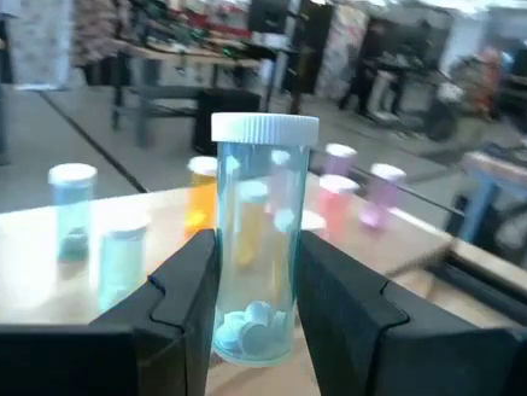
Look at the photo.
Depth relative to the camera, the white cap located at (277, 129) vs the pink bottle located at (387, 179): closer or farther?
Closer.
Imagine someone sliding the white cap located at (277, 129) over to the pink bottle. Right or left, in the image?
Right.
